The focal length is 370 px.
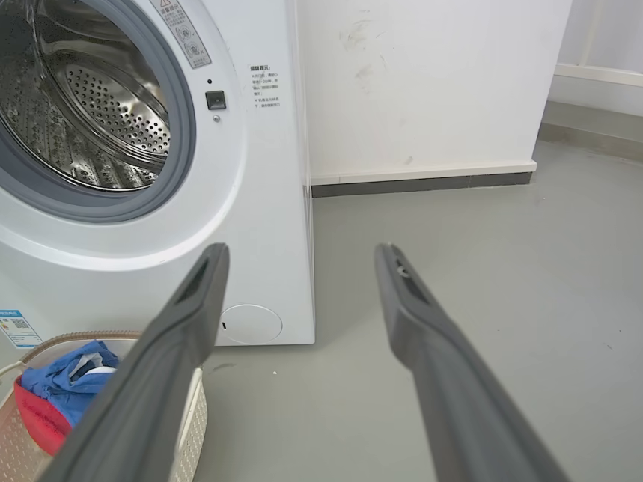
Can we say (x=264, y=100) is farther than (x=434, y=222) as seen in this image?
No

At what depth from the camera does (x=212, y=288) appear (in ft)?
0.307

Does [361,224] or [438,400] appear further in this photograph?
[361,224]

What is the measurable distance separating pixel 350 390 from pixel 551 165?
3.521ft

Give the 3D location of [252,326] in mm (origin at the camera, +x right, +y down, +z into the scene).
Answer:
(-126, 153, 661)

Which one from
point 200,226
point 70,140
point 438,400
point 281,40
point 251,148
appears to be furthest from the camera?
point 70,140

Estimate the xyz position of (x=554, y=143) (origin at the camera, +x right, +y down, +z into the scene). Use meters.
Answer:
(0.853, -0.361, 1.406)

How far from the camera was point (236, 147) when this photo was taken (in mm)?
469

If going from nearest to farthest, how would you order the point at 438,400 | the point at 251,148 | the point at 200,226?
the point at 438,400 < the point at 251,148 < the point at 200,226

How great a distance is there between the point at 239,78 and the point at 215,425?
0.536m

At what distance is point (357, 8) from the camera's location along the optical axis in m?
0.880

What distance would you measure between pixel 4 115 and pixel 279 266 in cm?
48.4

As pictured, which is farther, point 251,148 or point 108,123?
point 108,123

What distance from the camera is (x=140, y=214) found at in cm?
53.0

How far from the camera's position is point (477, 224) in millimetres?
1040

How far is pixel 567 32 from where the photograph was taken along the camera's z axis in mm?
1358

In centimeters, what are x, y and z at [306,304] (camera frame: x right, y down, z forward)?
(-2.8, 10.8, 63.2)

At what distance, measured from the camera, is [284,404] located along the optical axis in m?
0.636

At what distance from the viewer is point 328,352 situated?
719 mm

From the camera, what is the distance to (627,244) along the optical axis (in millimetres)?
943

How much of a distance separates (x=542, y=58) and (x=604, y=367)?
0.759 m

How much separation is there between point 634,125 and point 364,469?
156.4cm

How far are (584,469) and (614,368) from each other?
0.700ft
